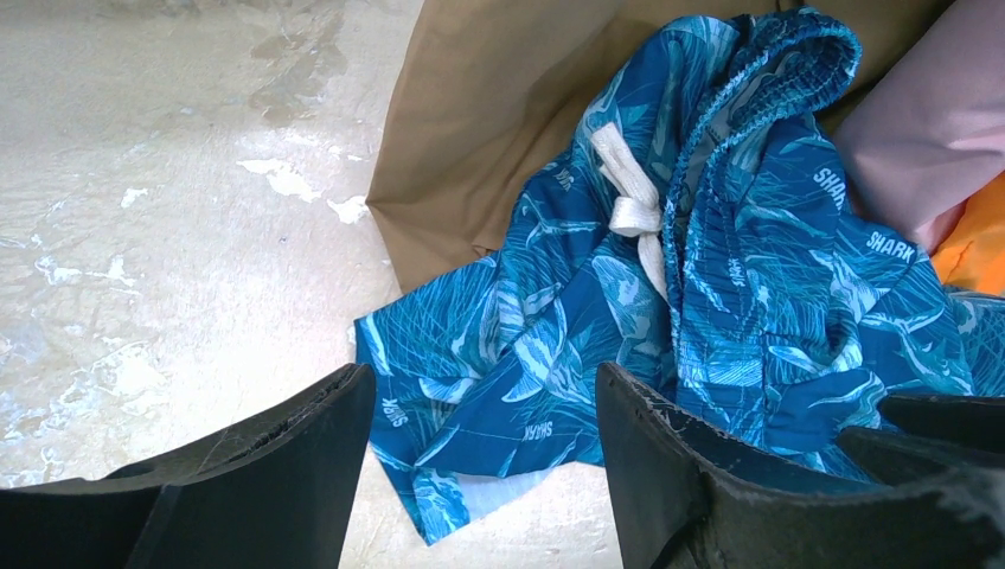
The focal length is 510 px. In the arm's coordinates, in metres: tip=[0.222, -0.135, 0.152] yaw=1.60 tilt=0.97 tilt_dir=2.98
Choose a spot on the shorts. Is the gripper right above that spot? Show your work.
Shorts: pixel (759, 285)
Spot straight below the gripper: (434, 362)
Gap right in the image ≈ 0.159 m
Gap up in the image ≈ 0.039 m
Image right, in the arm's axes = (cos(yaw), sin(yaw)) = (cos(1.60), sin(1.60)) = (-0.029, 1.000)
Image up, in the arm's axes = (-sin(yaw), cos(yaw)) = (-1.000, -0.029)
Move = gap right * image right + gap up * image up = 0.159 * (-0.029, 1.000) + 0.039 * (-1.000, -0.029) = (-0.044, 0.158) m
Target = tip + move = (0.222, -0.135) + (-0.044, 0.158) = (0.178, 0.023) m
Distance to move = sqrt((-0.044)^2 + 0.158^2) = 0.164 m
Lined up (within 0.02 m)? 0.164 >= 0.02, so no
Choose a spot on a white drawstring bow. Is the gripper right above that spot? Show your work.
White drawstring bow: pixel (628, 202)
Spot straight below the gripper: (434, 362)
Gap right in the image ≈ 0.083 m
Gap up in the image ≈ 0.077 m
Image right, in the arm's axes = (cos(yaw), sin(yaw)) = (cos(1.60), sin(1.60)) = (-0.029, 1.000)
Image up, in the arm's axes = (-sin(yaw), cos(yaw)) = (-1.000, -0.029)
Move = gap right * image right + gap up * image up = 0.083 * (-0.029, 1.000) + 0.077 * (-1.000, -0.029) = (-0.079, 0.081) m
Target = tip + move = (0.222, -0.135) + (-0.079, 0.081) = (0.143, -0.054) m
Distance to move = sqrt((-0.079)^2 + 0.081^2) = 0.113 m
Lined up (within 0.02 m)? 0.113 >= 0.02, so no
